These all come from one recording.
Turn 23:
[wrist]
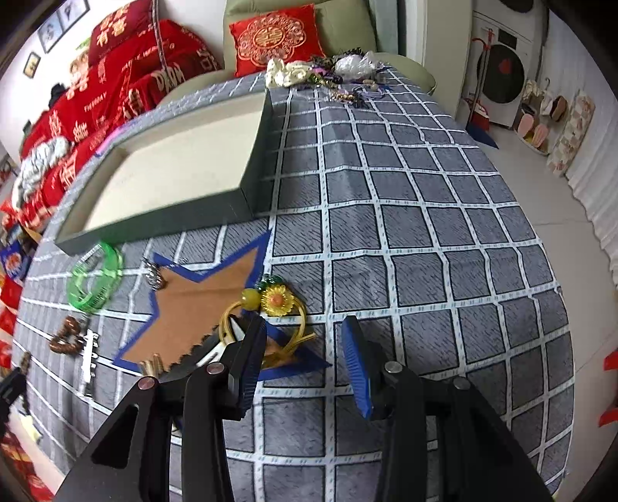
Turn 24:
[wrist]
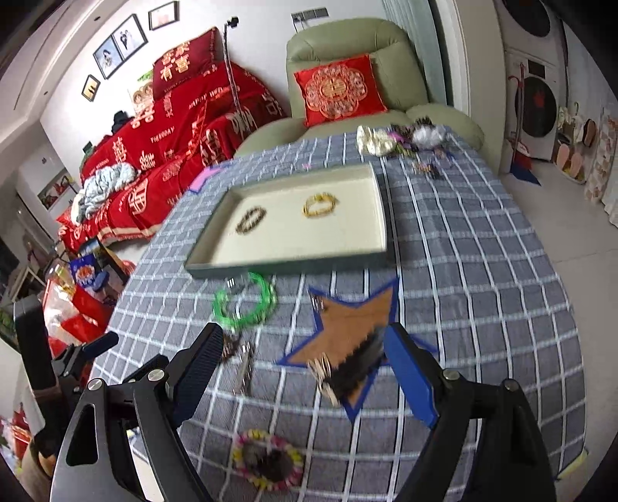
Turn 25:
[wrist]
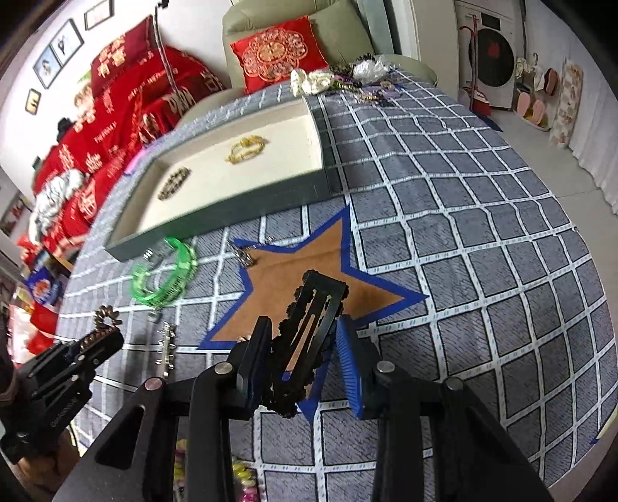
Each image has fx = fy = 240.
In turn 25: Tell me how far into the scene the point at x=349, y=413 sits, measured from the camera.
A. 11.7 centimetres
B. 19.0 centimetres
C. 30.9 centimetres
A.
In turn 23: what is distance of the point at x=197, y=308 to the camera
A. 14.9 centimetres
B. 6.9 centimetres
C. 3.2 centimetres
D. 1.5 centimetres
A.
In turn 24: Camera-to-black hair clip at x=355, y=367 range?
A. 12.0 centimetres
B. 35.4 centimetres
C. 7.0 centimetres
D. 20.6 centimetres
D.
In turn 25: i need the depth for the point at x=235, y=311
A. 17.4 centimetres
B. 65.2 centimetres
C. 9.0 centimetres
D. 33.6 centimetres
A.
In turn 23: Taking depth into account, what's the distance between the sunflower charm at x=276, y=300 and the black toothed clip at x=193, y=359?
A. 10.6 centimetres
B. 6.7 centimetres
B.
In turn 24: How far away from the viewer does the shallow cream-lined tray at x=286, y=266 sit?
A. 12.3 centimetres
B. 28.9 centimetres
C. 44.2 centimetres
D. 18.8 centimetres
B.
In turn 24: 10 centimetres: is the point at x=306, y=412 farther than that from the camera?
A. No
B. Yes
B.
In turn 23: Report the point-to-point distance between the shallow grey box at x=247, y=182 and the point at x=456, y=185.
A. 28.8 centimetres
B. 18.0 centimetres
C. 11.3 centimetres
B.
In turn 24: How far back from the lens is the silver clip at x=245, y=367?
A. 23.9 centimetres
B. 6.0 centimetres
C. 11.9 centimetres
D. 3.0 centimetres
A.
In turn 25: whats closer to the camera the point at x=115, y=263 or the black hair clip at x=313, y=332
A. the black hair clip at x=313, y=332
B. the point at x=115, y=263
A.
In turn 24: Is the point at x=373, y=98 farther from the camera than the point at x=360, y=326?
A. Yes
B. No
A.
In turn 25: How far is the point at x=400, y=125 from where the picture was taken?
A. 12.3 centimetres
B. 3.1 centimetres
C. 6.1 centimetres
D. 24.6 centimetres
D.
